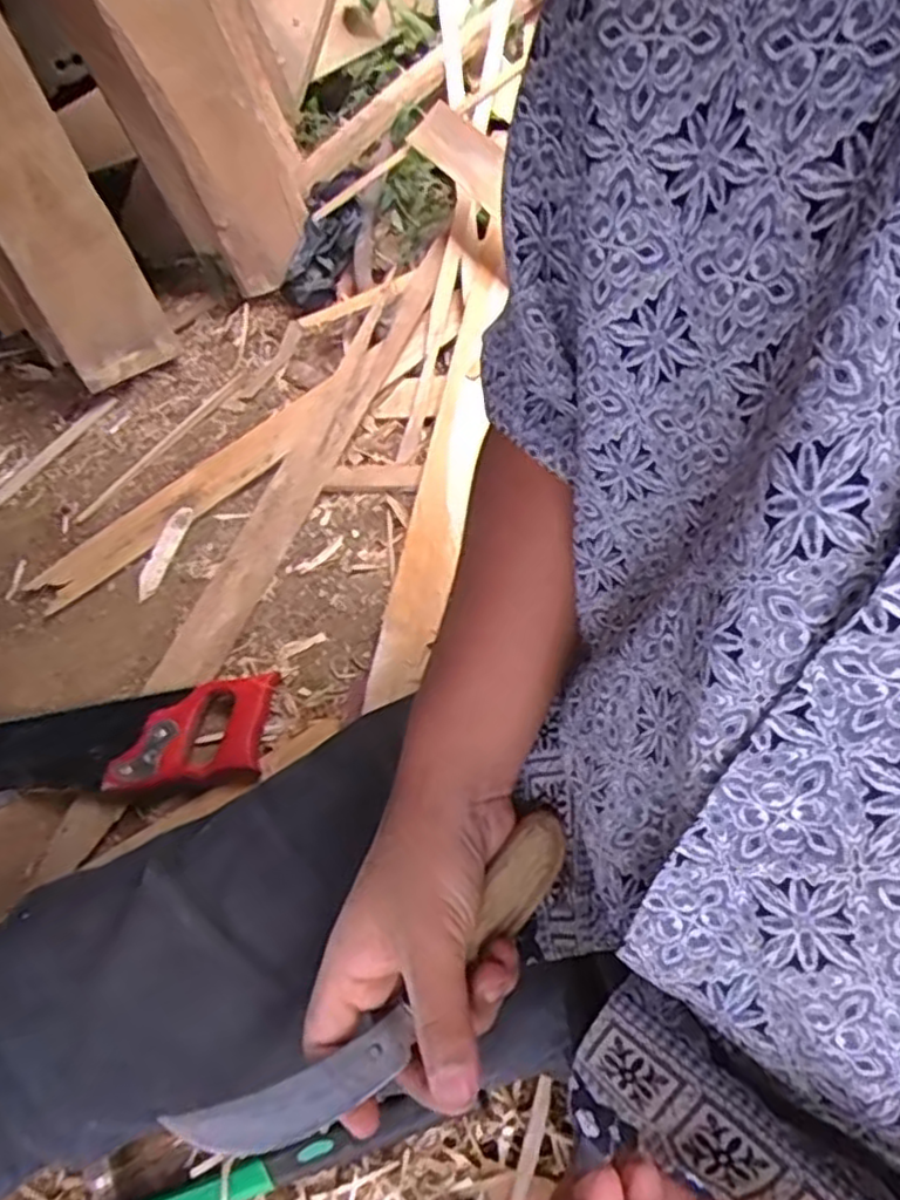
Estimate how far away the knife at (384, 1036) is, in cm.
34.4
